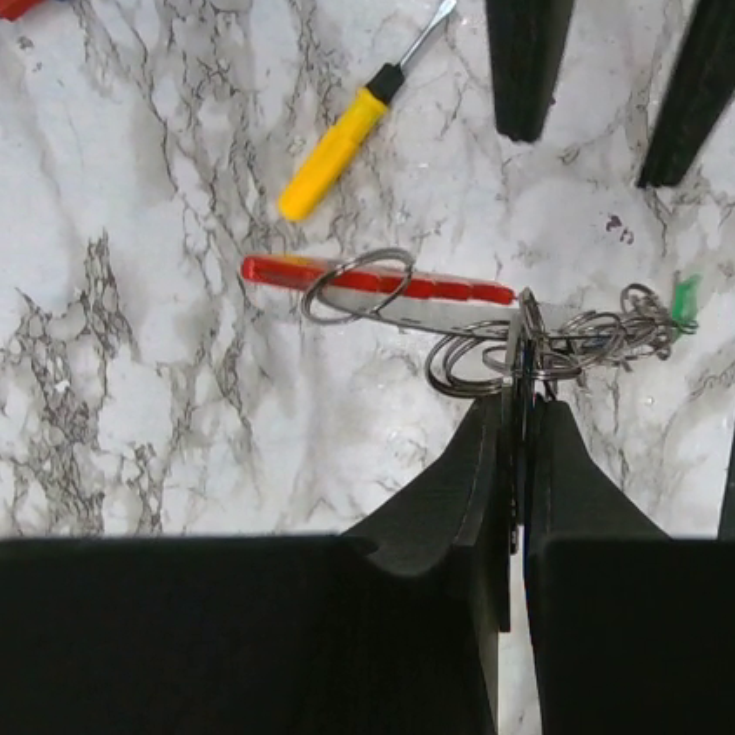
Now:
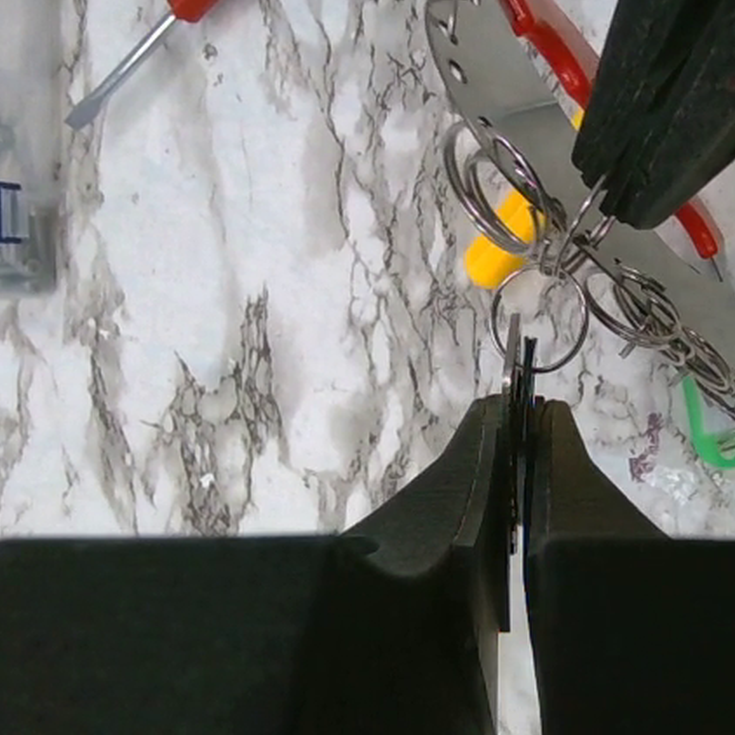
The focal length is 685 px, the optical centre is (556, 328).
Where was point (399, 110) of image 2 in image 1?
[211, 100]
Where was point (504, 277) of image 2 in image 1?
[308, 214]
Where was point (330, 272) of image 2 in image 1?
[163, 217]
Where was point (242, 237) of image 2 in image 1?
[78, 193]
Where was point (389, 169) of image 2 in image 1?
[207, 142]
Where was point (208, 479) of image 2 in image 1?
[63, 385]
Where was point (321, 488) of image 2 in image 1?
[172, 374]
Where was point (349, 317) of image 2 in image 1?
[184, 248]
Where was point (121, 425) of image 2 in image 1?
out of view
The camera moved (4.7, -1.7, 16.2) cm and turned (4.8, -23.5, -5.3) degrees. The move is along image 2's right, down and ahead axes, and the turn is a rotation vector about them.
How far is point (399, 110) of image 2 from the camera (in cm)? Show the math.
In image 1: (211, 100)
Lens distortion: small
Corrected for the turn = (211, 100) rotated by (-4.8, 23.5, 5.3) degrees = (538, 167)
Disparity in x = 538 - 399 = 139 px
Pixels from centre = 538 - 556 = -18 px
Depth = (focal length * move right - pixels from centre * move ahead) / disparity = (685 * 4.7 - (-18) * 16.2) / 139 = (3219.5 - (-291.6)) / 139 = 3511.1 / 139 = 25.3 cm
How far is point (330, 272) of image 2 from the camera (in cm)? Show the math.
In image 1: (163, 217)
Lens distortion: small
Corrected for the turn = (163, 217) rotated by (-4.8, 23.5, 5.3) degrees = (489, 267)
Disparity in x = 489 - 330 = 159 px
Pixels from centre = 489 - 556 = -67 px
Depth = (focal length * move right - pixels from centre * move ahead) / disparity = (685 * 4.7 - (-67) * 16.2) / 159 = (3219.5 - (-1085.4)) / 159 = 4304.9 / 159 = 27.1 cm
